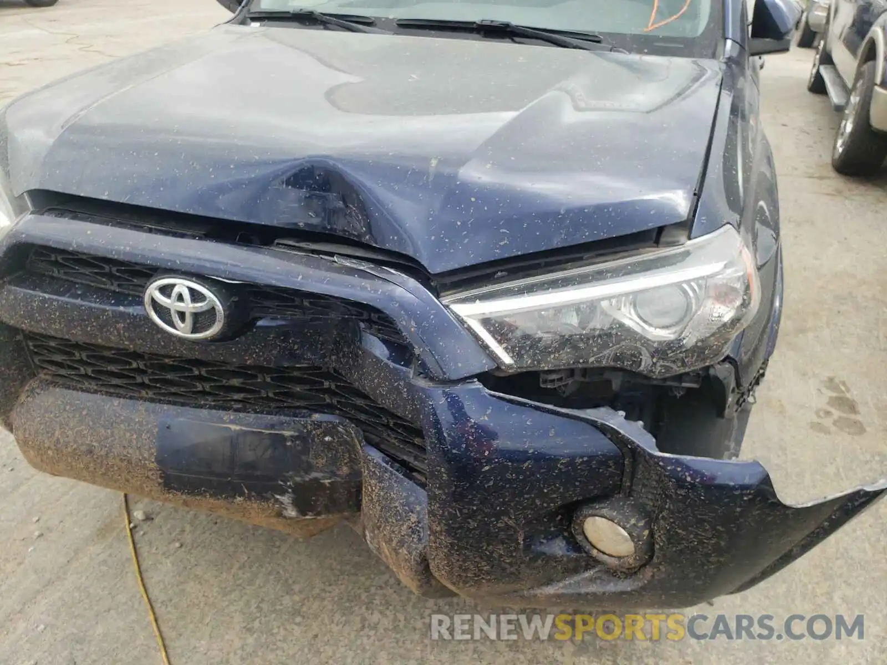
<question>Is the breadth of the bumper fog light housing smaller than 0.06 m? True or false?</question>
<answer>False</answer>
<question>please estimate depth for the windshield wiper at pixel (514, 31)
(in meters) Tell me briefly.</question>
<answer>About 2.5 m.</answer>
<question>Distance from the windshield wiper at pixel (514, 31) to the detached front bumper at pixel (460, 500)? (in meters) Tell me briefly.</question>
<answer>Just about 1.3 m.</answer>
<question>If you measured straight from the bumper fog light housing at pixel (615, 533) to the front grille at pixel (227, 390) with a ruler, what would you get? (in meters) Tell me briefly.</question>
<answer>approx 0.7 m</answer>
